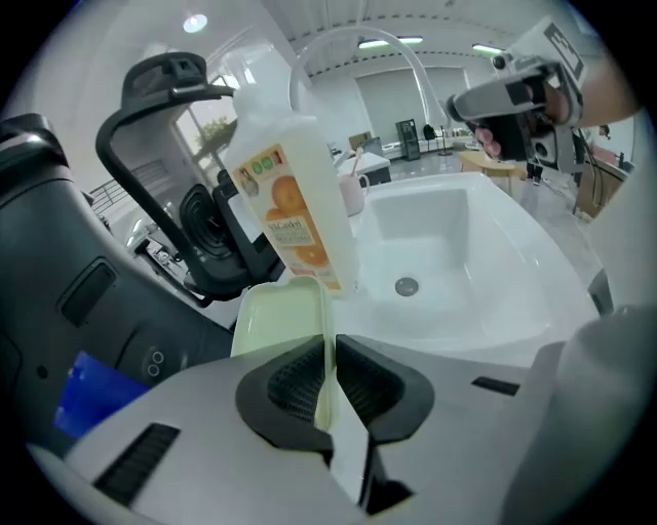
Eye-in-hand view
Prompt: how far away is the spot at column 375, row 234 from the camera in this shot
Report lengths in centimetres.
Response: 46.8 cm.

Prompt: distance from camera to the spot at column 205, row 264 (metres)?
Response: 0.442 m.

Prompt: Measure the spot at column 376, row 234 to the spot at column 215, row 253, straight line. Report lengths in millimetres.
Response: 552 mm.

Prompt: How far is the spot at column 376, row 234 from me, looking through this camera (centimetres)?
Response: 47.5 cm.

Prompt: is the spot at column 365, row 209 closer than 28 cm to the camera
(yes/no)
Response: No.

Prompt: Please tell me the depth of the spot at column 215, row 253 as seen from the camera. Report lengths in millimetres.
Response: 479 mm.

